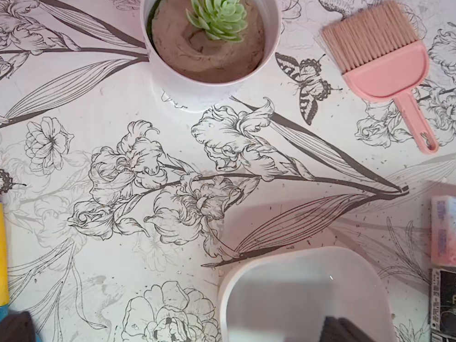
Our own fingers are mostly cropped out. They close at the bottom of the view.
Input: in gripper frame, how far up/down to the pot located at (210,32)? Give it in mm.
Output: Move 58 millimetres up.
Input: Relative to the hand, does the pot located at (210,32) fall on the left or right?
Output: Confirmed: right.
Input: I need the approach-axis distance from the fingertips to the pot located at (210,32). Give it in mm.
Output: The pot located at (210,32) is 230 millimetres ahead.
